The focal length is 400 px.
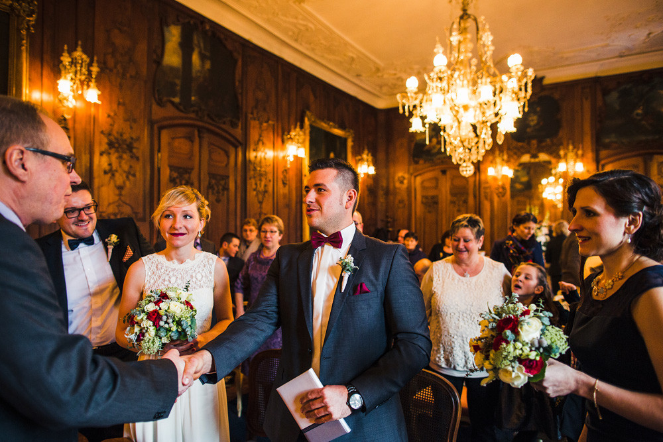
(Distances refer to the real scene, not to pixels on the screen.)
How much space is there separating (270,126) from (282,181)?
117 centimetres

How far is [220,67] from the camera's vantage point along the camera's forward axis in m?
7.00

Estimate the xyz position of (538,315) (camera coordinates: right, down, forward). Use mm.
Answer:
(806, 369, 1543)

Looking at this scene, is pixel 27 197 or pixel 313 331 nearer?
pixel 27 197

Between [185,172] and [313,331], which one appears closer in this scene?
[313,331]

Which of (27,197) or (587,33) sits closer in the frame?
(27,197)

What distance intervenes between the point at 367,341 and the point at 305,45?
8.07 metres

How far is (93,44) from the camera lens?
5168mm

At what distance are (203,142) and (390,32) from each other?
4414 mm

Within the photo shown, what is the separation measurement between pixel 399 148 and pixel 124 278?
10.2 meters

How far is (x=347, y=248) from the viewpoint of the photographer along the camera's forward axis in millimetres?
2064

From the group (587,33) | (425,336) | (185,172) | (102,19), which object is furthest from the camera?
(587,33)

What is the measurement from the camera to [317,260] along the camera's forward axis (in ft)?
6.75

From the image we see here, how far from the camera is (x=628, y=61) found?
929cm

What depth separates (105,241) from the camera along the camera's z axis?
2965 mm

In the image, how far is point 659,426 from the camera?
4.67 ft

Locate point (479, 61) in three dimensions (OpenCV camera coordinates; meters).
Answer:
(3.51, -3.80, 9.44)

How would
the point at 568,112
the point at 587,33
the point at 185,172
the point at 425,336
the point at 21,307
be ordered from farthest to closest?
the point at 568,112
the point at 587,33
the point at 185,172
the point at 425,336
the point at 21,307

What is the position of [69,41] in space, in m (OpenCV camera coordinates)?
(-3.26, -2.23, 4.93)

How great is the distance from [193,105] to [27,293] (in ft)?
20.1

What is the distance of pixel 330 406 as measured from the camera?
1514 mm

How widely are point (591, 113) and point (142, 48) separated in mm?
9823

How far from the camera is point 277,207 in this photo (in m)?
8.29
